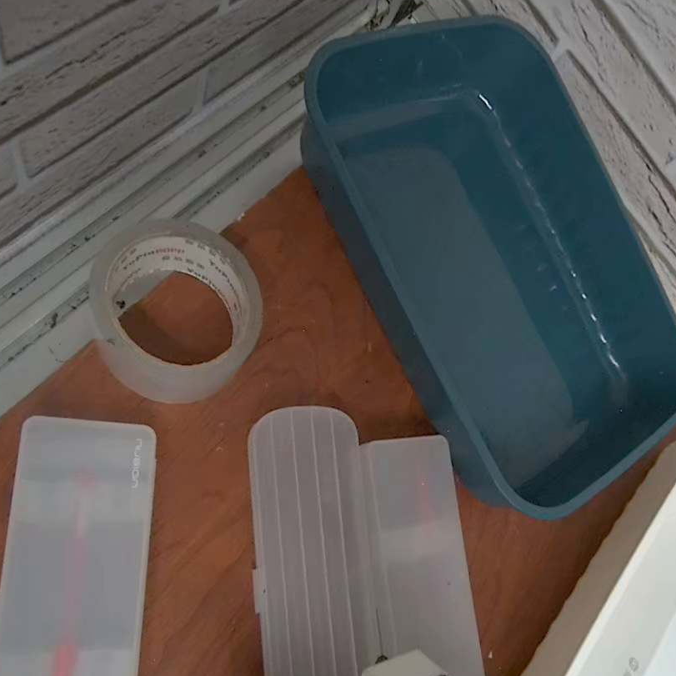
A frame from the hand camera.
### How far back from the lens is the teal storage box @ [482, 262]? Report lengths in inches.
I'd estimate 19.7 in.

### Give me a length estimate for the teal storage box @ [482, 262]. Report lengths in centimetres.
About 35.6 cm.

